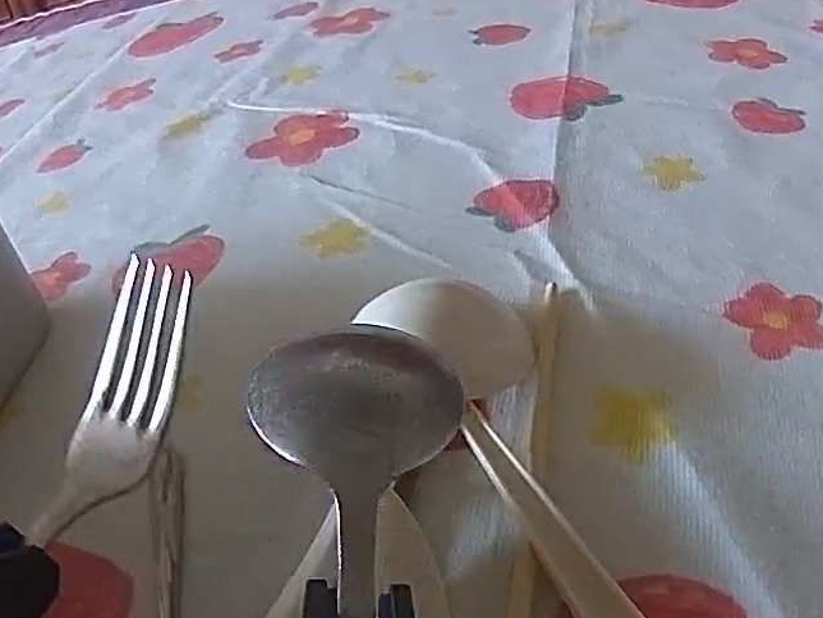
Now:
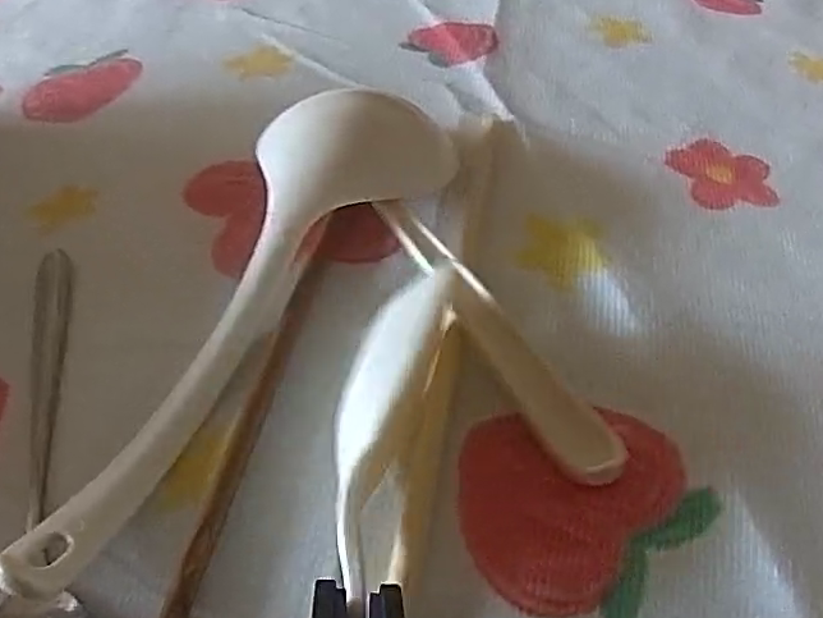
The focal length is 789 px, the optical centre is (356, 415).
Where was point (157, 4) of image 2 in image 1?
[230, 172]
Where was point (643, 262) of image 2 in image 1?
[708, 427]
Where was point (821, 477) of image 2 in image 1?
out of view
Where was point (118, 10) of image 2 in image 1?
[192, 180]
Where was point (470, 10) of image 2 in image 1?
[529, 164]
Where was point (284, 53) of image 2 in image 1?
[357, 225]
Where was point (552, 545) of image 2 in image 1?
out of view
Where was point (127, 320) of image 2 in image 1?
[238, 515]
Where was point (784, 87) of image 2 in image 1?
out of view
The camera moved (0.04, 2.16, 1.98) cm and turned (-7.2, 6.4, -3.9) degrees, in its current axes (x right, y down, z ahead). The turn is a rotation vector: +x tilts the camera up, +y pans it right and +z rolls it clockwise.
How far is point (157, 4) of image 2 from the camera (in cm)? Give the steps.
Same point in image 1: (230, 172)
Lens distortion: too large to triangulate
Depth ≈ 31.3 cm
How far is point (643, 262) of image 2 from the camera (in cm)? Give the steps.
Same point in image 1: (708, 427)
Lens distortion: too large to triangulate
Depth ≈ 18.9 cm
